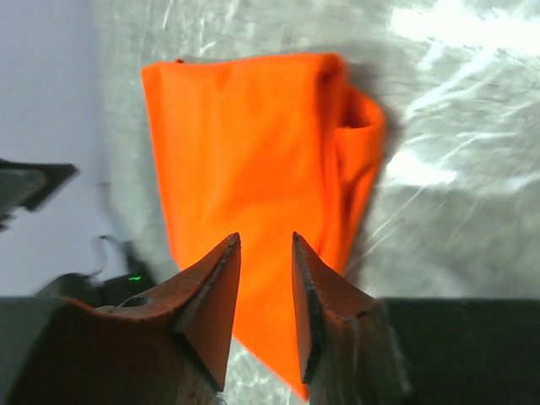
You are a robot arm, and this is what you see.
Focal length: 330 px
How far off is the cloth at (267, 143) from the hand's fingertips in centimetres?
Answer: 6.1 centimeters
